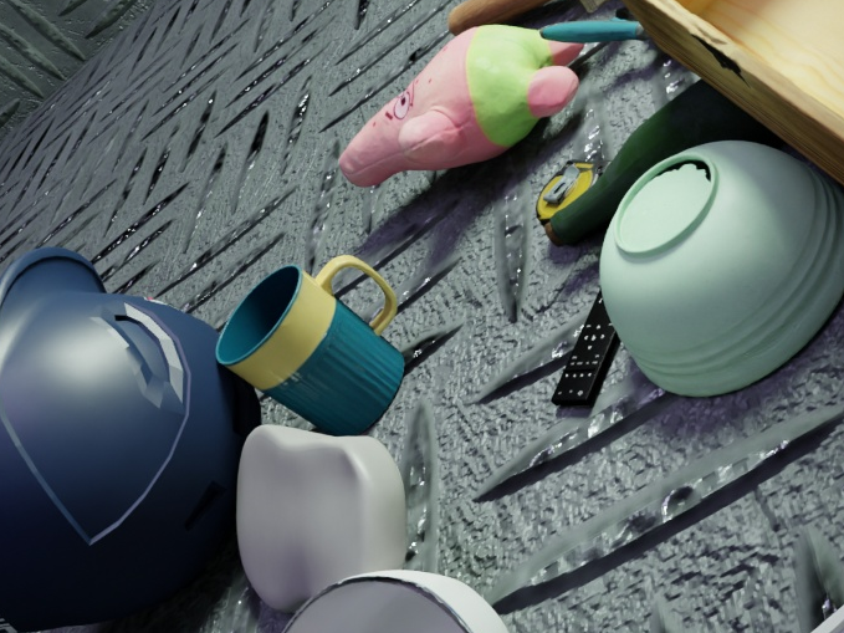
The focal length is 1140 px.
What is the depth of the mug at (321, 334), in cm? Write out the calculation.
Edge pixels: (247, 293), (396, 393)
Real span ≈ 12.7 cm
Span in pixels = √((396 - 247)² + (393 - 293)²) = 179 px
Depth = focal length × real span / span in pixels = 1140 × 12.7 / 179 = 80.9 cm
